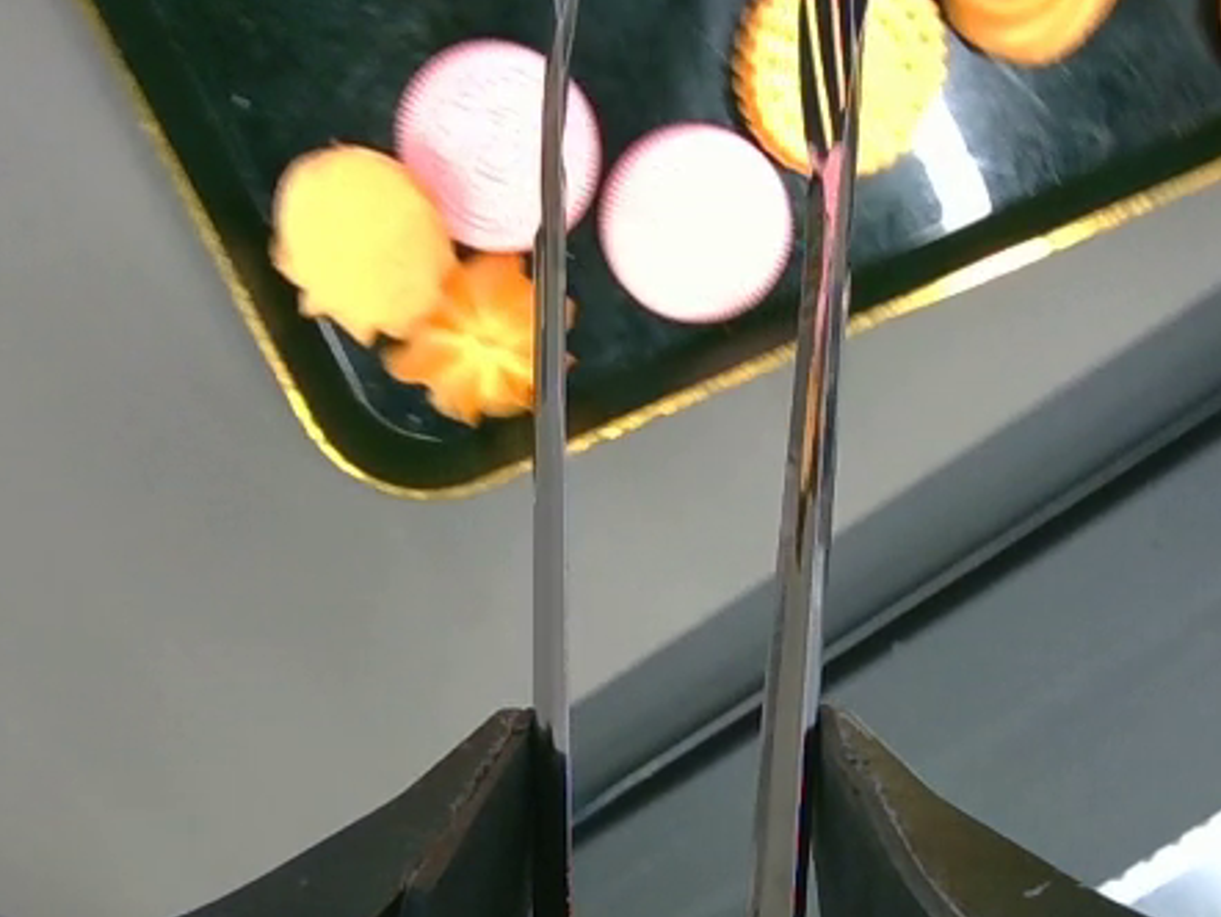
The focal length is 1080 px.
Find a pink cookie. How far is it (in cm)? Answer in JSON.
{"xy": [697, 219], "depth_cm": 25.6}
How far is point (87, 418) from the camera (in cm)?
26.5
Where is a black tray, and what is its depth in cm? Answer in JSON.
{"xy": [269, 42], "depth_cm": 23.8}
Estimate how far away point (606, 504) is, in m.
0.292
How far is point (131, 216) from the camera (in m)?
0.251
